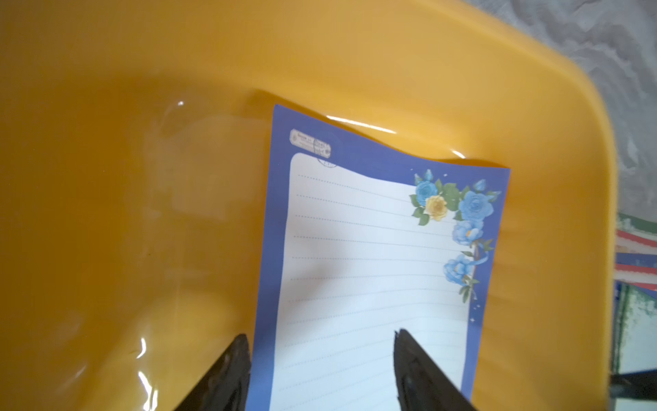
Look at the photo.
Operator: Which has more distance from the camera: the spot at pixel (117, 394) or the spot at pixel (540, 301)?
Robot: My answer is the spot at pixel (540, 301).
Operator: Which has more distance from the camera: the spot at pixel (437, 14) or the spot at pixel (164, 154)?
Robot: My answer is the spot at pixel (164, 154).
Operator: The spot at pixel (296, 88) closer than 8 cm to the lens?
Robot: No
